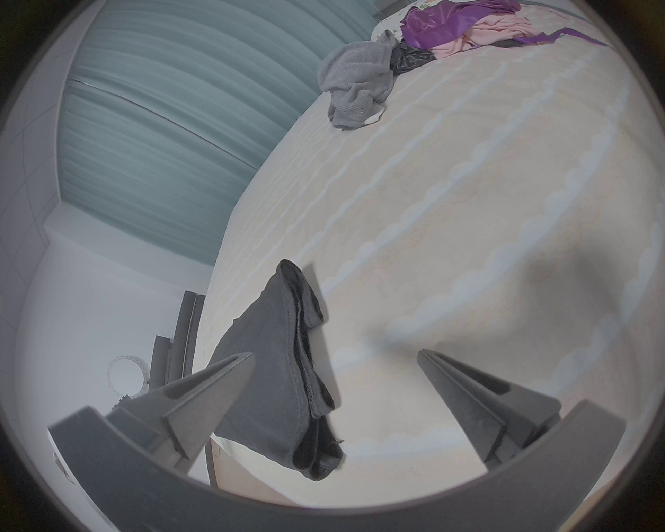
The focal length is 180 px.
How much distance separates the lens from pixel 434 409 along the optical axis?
0.270 ft

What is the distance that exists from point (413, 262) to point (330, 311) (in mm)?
90

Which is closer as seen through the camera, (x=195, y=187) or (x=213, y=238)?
(x=195, y=187)

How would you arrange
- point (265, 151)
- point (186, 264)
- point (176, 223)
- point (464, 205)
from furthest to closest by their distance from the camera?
point (186, 264)
point (176, 223)
point (265, 151)
point (464, 205)

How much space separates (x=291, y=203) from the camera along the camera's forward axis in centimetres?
35.0

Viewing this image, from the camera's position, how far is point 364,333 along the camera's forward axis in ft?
0.46

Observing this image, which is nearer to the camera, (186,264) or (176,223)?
(176,223)

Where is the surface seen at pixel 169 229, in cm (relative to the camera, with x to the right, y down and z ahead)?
(-188.2, -42.7, 160.7)

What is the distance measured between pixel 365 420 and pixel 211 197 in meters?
1.98

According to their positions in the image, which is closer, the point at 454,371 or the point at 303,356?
the point at 454,371

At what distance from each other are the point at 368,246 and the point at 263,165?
3.966 ft

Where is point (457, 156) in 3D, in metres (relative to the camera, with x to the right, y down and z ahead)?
(0.112, -0.099, 0.125)

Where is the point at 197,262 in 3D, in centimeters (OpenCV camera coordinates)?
(-189.9, -5.3, 216.6)

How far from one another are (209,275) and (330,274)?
8.687 ft

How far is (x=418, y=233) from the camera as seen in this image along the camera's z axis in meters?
0.14

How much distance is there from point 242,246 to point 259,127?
3.860 ft

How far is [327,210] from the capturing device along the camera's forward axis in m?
0.24

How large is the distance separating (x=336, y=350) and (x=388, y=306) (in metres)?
0.06

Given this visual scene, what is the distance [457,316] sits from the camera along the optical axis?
0.10 m

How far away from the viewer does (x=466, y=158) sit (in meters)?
0.12

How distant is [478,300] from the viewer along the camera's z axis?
0.09 metres

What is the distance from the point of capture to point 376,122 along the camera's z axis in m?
0.24

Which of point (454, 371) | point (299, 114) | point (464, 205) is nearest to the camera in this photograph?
point (454, 371)
